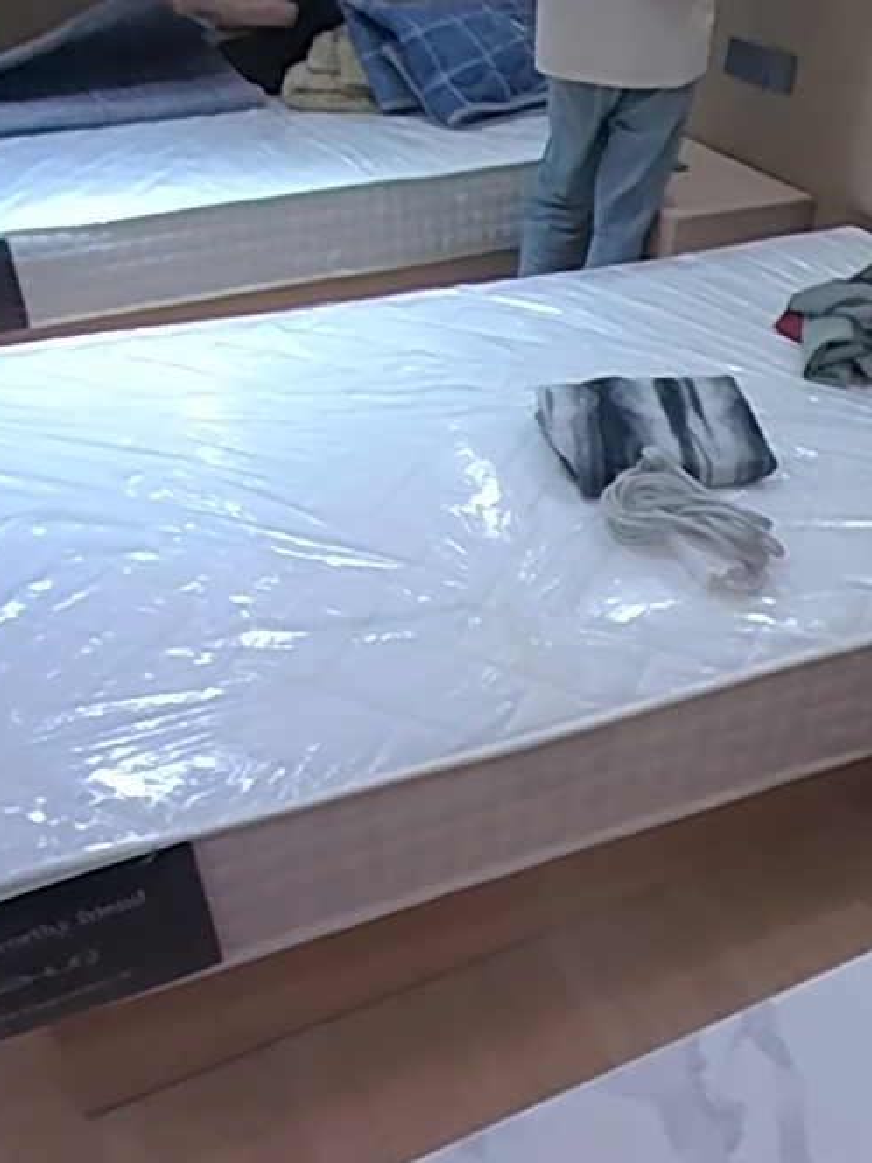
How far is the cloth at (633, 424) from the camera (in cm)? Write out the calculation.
Edge pixels: (547, 442), (759, 425)
Actual size: about 31.8 cm
Size in the image = sqrt((759 - 547)^2 + (442 - 425)^2) = 213 px
Focal length: about 1070 px
Depth = focal length * actual size / size in the image = 1070 * 31.8 / 213 = 159.7 cm
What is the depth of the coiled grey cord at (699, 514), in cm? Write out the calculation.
Edge pixels: (606, 487), (761, 584)
Actual size: about 23.9 cm
Size in the image = sqrt((761 - 606)^2 + (584 - 487)^2) = 183 px
Depth = focal length * actual size / size in the image = 1070 * 23.9 / 183 = 139.7 cm
